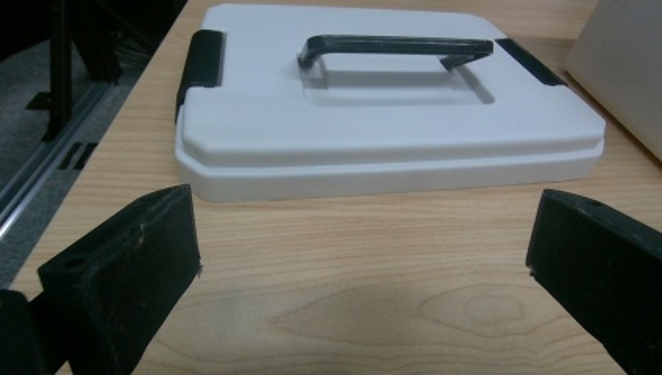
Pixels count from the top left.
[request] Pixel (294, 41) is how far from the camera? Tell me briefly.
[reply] Close to 226 mm.
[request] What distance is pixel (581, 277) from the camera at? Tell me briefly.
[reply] Maybe 74 mm.
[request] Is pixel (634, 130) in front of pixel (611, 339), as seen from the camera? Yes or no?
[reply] no
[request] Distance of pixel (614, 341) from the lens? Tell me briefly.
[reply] Around 67 mm.
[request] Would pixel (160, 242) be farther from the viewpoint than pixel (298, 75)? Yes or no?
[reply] no
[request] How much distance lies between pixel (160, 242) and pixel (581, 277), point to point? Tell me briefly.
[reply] Looks like 92 mm.
